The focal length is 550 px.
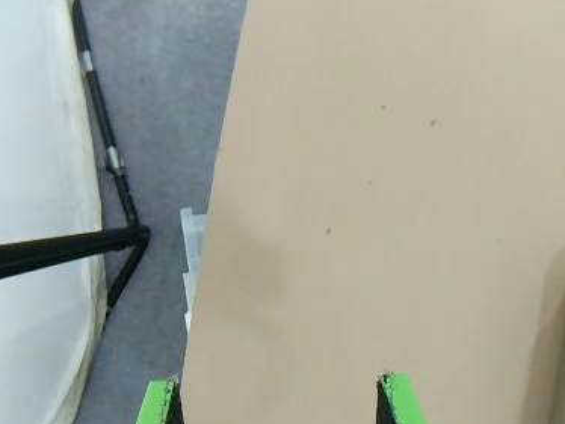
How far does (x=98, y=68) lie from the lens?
129.6cm

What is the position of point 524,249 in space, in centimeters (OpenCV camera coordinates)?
(15.9, 2.3, 33.5)

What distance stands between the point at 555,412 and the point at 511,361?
0.053 meters

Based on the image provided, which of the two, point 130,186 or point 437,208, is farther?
point 130,186

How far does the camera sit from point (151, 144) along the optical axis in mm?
1289

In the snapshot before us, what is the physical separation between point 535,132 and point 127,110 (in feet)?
3.676

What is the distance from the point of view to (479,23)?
0.333 metres

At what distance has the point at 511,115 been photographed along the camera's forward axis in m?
0.334

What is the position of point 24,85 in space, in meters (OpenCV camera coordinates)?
(-0.539, -0.273, 1.046)

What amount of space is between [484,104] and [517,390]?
0.194 meters

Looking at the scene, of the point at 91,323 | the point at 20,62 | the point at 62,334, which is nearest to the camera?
the point at 20,62

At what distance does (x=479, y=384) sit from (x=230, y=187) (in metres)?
0.209

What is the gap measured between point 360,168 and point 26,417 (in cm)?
107.8

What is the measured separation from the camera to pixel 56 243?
712 mm

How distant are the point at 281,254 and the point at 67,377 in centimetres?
110.3

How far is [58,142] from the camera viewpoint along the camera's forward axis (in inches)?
46.62

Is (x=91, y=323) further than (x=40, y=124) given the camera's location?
Yes

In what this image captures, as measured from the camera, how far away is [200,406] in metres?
0.340

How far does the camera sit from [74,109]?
1238 mm

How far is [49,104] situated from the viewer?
1.147m

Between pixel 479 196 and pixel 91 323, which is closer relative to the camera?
pixel 479 196

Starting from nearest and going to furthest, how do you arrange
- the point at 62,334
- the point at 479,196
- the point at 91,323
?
the point at 479,196
the point at 62,334
the point at 91,323

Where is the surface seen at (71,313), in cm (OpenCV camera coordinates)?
(-48.3, 22.3, 117.3)
